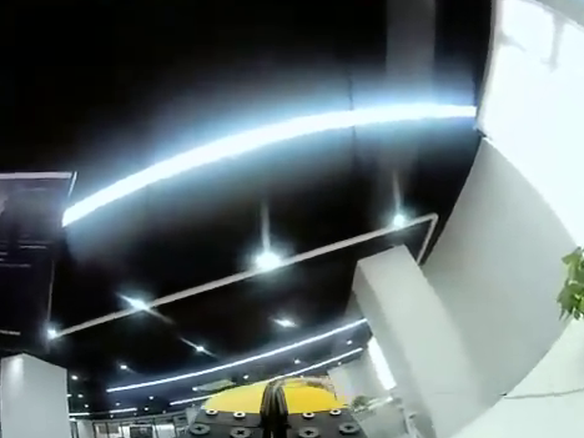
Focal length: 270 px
How far away does the point at (x=232, y=49) sit from the point where this was shot?
(1) 0.48 m
(2) 2.19 m
(3) 0.80 m
(4) 1.32 m
(4) 1.32 m

What's the depth of the point at (x=353, y=79) in this frame?
(1) 7.46 m
(2) 3.48 m
(3) 16.00 m
(4) 1.62 m
(4) 1.62 m

Answer this for the image: the point at (x=253, y=180) closer to the camera than the point at (x=366, y=68)?
(1) No
(2) Yes
(1) No

Q: distance between the point at (x=360, y=56) and the point at (x=366, y=68)?
(1) 0.28 m
(2) 0.16 m
(3) 0.10 m
(3) 0.10 m

What depth would a depth sensor at the camera report for the point at (x=360, y=56)?
(1) 1.52 m
(2) 2.36 m
(3) 0.98 m
(1) 1.52 m

What distance is the point at (x=458, y=411) from the camera at?
(1) 1.52 m
(2) 0.91 m
(1) 1.52 m

The point at (x=63, y=355) is how far from the camera?
(1) 1.49 m
(2) 2.74 m
(2) 2.74 m

